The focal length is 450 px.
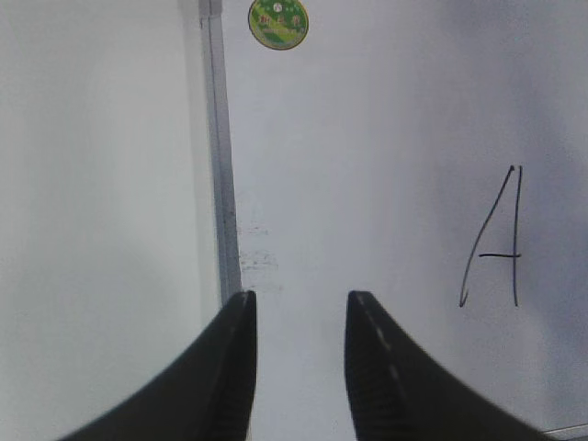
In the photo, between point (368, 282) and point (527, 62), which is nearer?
point (368, 282)

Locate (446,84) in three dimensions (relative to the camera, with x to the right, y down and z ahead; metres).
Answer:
(0.145, -0.114, 0.430)

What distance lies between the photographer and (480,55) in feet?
1.444

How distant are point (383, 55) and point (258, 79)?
12.0 cm

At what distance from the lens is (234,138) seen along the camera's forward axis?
38.7 centimetres

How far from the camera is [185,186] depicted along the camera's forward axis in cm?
38.1

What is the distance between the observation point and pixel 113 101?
381 millimetres

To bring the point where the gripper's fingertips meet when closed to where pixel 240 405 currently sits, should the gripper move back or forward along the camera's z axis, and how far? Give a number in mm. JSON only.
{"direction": "back", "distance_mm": 28}

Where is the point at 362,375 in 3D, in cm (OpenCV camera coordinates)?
(1.5, 3.7, 9.9)

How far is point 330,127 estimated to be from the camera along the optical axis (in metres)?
0.403

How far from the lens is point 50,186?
36.3 cm

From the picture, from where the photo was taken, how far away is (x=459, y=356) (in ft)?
1.301

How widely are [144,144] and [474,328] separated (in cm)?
32.7

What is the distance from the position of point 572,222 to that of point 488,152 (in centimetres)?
10.6

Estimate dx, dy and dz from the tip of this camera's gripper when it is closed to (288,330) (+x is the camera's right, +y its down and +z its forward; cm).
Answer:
(-0.7, 6.8, 25.3)

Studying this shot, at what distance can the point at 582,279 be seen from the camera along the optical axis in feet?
1.404

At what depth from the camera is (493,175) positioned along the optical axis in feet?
1.398

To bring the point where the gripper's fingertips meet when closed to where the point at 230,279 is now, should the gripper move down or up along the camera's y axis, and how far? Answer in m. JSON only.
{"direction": "down", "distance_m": 0.026}

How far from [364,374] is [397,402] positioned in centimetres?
2.6

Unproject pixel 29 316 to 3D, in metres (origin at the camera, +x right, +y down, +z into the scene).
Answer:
(-0.201, 0.085, 0.347)

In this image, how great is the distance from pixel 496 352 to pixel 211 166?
0.978 feet

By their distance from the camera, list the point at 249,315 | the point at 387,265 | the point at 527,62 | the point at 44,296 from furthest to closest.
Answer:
the point at 527,62, the point at 387,265, the point at 44,296, the point at 249,315

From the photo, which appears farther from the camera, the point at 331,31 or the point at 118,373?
the point at 331,31

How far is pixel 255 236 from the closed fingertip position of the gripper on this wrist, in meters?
0.262

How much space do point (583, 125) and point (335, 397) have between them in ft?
1.165

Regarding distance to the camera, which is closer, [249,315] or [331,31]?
[249,315]

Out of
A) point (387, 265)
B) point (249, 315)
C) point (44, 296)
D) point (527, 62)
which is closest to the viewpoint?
point (249, 315)
